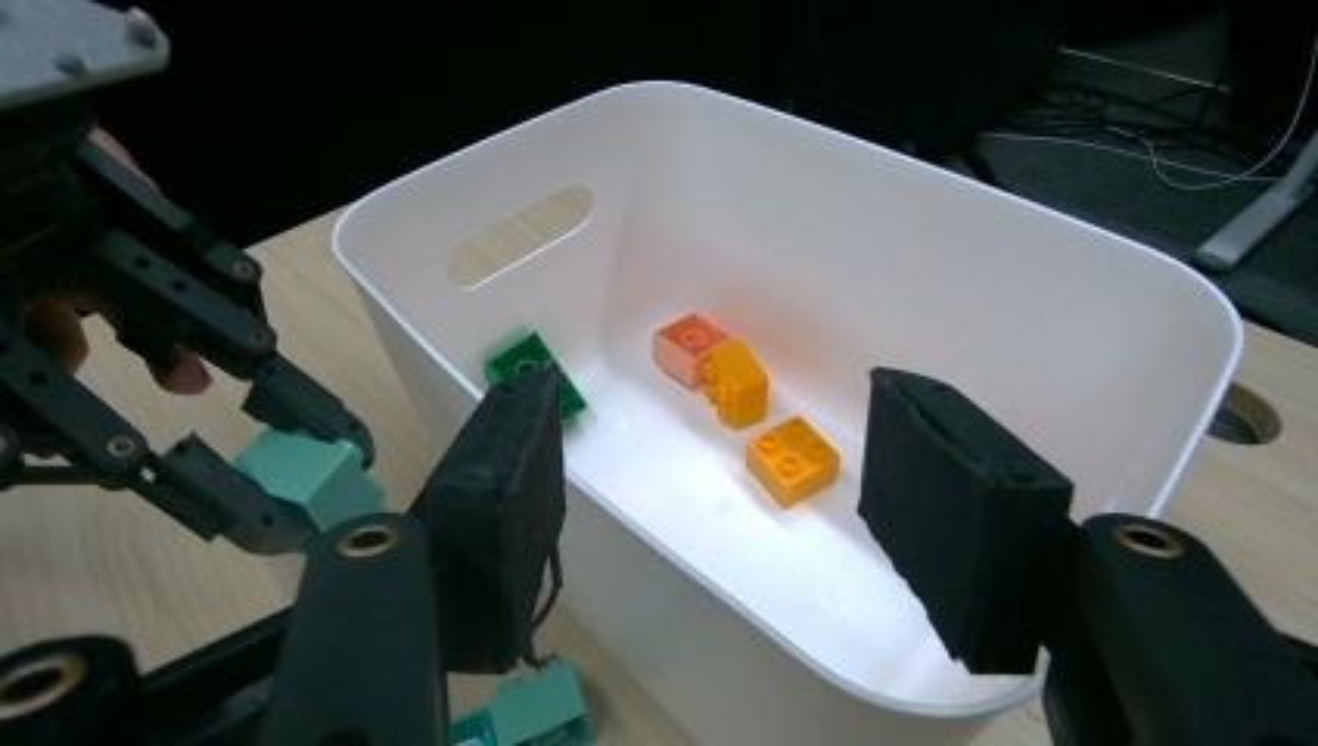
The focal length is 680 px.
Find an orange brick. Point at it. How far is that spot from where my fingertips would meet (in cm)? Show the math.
Where the fingertips would meet: pixel (711, 411), depth ~ 11.2 cm
Orange brick: pixel (794, 461), depth ~ 31.1 cm
Ahead = object depth - fingertip depth = 31.1 - 11.2 = 19.9 cm
Right of the fingertips ~ 5.4 cm
Down from the fingertips ~ 3.5 cm
Distance = sqrt(ahead**2 + right**2 + down**2) = sqrt(19.9**2 + 5.4**2 + 3.5**2) = 20.9 cm
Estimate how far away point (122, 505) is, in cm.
33.8
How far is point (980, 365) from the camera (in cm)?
27.5
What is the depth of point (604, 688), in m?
0.265
